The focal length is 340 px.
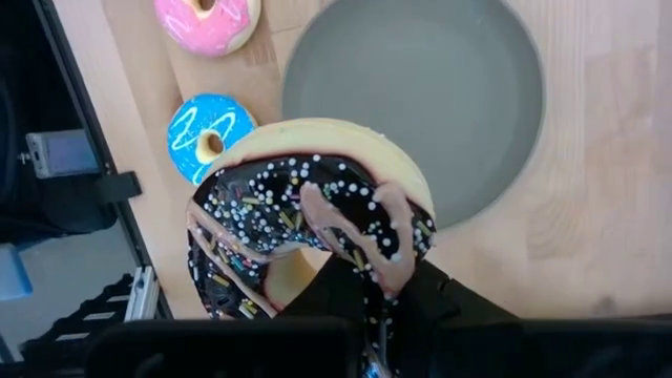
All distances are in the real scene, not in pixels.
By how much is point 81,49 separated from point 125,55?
4.2 cm

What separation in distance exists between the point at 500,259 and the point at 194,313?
31.9cm

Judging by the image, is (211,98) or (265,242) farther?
(211,98)

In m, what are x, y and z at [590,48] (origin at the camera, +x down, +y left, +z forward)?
(-0.105, -0.187, 0.250)

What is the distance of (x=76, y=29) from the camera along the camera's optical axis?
0.296 meters

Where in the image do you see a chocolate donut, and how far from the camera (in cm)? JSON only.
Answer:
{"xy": [314, 227], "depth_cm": 8.4}

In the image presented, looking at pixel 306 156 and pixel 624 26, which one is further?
pixel 624 26

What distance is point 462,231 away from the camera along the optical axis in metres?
0.303

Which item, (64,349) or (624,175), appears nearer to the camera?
(624,175)

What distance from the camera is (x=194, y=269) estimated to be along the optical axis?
0.331 ft

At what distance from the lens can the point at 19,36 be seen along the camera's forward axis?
1.562ft

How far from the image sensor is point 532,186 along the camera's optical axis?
0.284 metres

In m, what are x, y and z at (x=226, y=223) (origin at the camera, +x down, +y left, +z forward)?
(0.009, 0.030, 0.092)

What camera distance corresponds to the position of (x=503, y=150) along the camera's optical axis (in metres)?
0.262

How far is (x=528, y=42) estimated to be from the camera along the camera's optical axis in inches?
9.95

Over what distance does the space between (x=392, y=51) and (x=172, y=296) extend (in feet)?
1.090

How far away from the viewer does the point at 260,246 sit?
92 millimetres

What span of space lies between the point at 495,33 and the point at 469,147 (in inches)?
3.39
